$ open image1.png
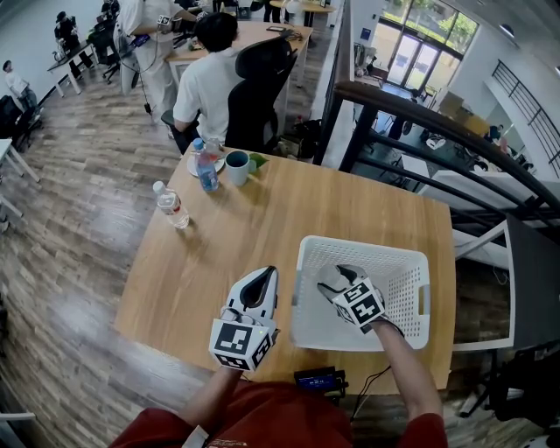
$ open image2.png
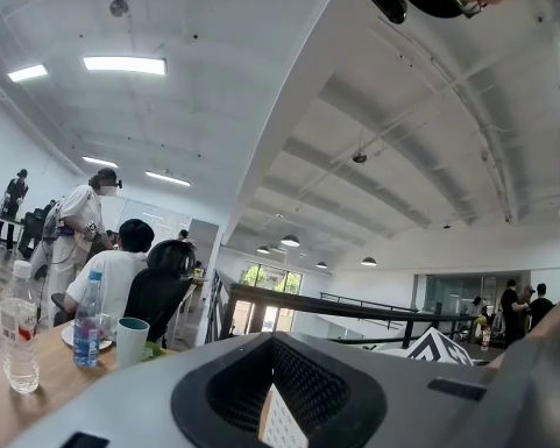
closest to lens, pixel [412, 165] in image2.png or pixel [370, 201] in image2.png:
Pixel [412, 165] in image2.png
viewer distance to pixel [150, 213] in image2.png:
4.48 meters
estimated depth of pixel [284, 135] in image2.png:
1.34 meters
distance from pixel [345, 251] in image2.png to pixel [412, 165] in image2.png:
4.96 meters
